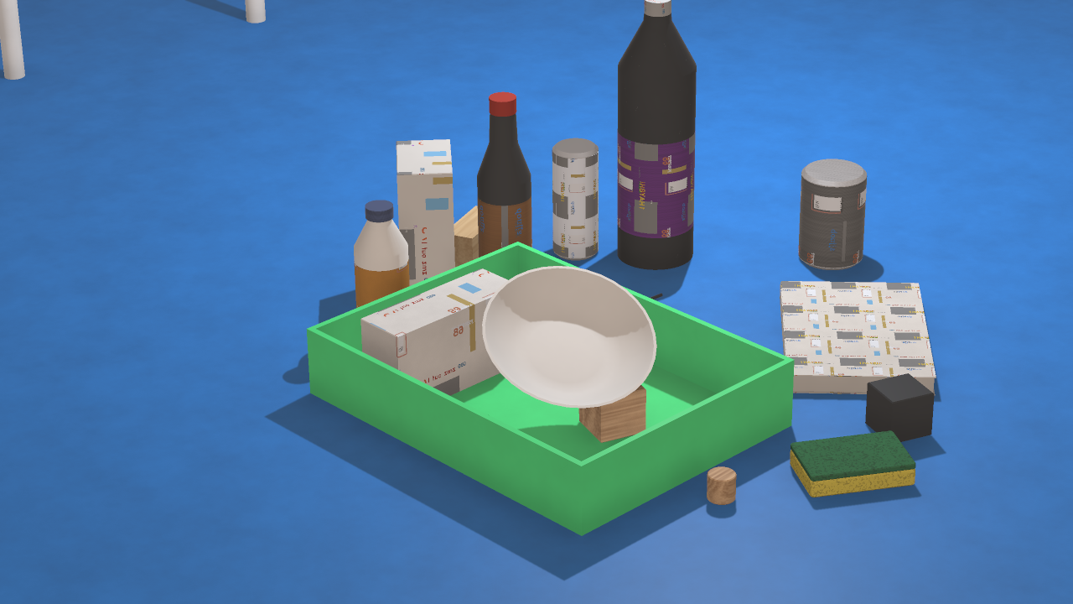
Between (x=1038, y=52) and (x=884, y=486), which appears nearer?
(x=884, y=486)

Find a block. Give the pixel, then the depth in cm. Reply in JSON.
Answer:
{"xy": [899, 407], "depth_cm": 245.2}

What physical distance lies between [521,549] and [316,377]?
0.370 m

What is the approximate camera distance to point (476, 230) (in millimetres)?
2822

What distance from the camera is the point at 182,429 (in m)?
2.512

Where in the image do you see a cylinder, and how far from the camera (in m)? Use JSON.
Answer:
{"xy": [721, 486], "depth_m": 2.357}

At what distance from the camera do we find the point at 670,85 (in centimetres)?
274.0

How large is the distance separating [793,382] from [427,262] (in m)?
0.434

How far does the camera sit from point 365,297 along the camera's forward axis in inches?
104.15

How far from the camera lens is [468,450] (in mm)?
2408

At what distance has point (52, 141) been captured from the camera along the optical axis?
3204mm

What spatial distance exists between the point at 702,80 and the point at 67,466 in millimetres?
1245

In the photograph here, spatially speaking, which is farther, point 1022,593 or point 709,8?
point 709,8

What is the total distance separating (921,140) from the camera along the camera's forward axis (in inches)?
124.97

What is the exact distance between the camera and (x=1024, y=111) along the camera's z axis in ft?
10.697

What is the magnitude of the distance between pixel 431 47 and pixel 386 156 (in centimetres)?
39.7

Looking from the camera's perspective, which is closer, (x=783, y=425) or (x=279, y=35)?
(x=783, y=425)

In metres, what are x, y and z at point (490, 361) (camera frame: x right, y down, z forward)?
(-0.048, 0.063, 2.592)

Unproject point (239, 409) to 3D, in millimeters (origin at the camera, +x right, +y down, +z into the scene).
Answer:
(-306, 111, 2549)
